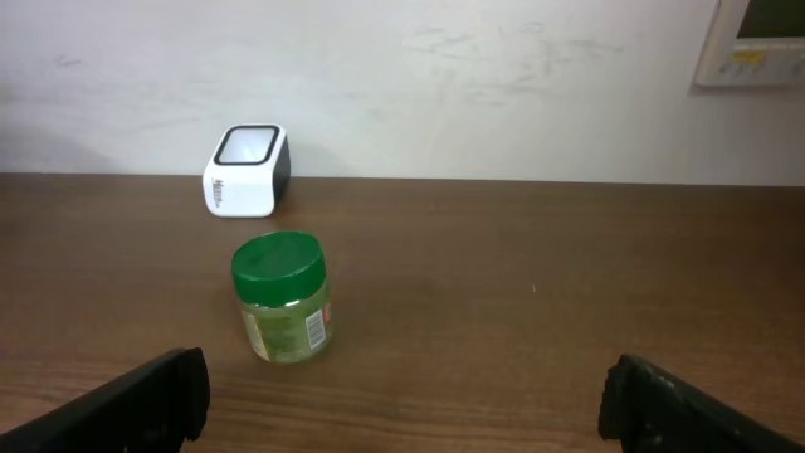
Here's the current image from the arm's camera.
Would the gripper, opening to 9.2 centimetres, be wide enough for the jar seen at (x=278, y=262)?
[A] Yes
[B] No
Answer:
[A] Yes
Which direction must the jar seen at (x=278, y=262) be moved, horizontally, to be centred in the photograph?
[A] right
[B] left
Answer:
[A] right
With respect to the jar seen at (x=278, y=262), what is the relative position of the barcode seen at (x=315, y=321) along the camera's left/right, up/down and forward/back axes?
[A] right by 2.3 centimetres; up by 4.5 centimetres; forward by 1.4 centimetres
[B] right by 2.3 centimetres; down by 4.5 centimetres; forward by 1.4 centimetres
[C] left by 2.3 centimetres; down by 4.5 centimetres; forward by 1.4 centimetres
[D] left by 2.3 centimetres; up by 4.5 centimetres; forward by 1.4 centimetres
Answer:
[B] right by 2.3 centimetres; down by 4.5 centimetres; forward by 1.4 centimetres
